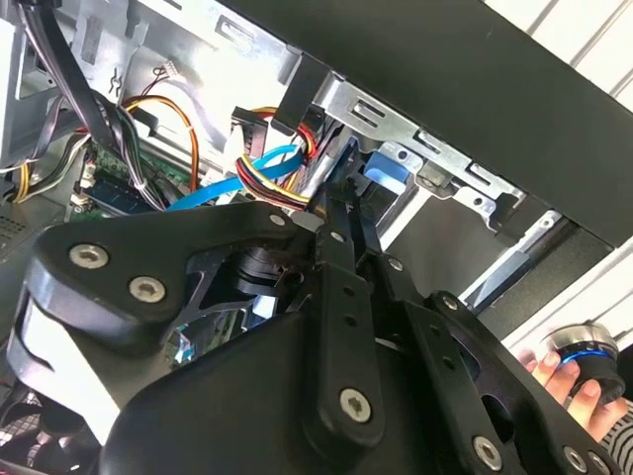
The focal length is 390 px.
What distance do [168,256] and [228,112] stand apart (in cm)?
24.3

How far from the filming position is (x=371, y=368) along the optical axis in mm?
72

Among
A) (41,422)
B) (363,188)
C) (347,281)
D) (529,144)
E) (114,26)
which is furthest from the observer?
(41,422)

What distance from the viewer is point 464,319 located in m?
0.113

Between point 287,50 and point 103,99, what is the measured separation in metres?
0.133

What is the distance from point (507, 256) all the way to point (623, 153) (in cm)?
5.1

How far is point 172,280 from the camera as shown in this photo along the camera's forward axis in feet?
0.243

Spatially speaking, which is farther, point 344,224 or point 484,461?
point 344,224

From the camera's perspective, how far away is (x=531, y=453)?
0.081 meters

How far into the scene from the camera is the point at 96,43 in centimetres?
22.5

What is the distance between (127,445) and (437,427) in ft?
0.168

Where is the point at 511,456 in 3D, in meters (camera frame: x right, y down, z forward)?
(0.034, 0.038, 0.066)

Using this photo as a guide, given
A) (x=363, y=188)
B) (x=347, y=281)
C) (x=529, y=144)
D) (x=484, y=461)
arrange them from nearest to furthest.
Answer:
(x=484, y=461), (x=347, y=281), (x=529, y=144), (x=363, y=188)

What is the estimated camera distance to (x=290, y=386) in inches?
2.70

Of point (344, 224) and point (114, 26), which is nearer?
point (344, 224)

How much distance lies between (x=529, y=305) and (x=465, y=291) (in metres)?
0.025

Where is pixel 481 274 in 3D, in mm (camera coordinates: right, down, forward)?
(69, 16, 162)

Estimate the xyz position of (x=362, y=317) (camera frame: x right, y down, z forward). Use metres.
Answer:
(0.010, 0.018, 0.085)

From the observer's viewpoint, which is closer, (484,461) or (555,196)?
(484,461)

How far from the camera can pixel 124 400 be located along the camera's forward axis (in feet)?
0.201

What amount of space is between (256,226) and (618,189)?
4.73 inches

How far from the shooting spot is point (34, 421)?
1.096 feet

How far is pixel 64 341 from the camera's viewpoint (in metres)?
0.066
